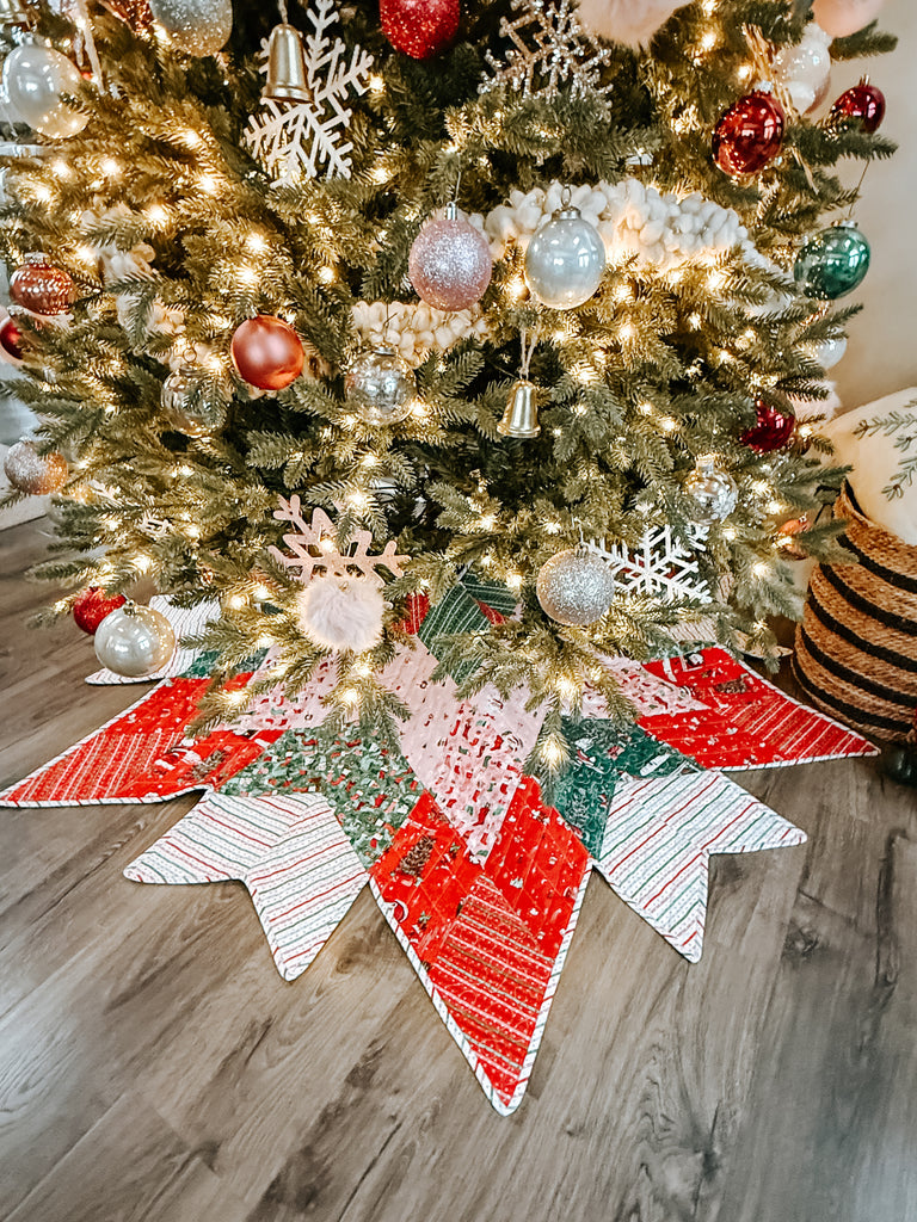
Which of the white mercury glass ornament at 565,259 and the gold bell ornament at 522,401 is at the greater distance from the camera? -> Comparing the gold bell ornament at 522,401 and the white mercury glass ornament at 565,259, the more distant object is the gold bell ornament.
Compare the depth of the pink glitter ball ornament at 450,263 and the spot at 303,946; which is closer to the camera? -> From the camera's viewpoint, the closer of the pink glitter ball ornament at 450,263 and the spot at 303,946 is the pink glitter ball ornament at 450,263.
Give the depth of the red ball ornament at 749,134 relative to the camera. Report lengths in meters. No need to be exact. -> Relative to the camera, the red ball ornament at 749,134 sits at a depth of 0.72 meters.
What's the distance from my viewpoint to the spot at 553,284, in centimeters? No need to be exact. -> In this image, the depth of the spot at 553,284 is roughly 71 centimeters.
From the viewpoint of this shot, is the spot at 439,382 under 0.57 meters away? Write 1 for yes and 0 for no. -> 0
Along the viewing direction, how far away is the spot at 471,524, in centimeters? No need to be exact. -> From the viewpoint of this photo, the spot at 471,524 is 89 centimeters away.
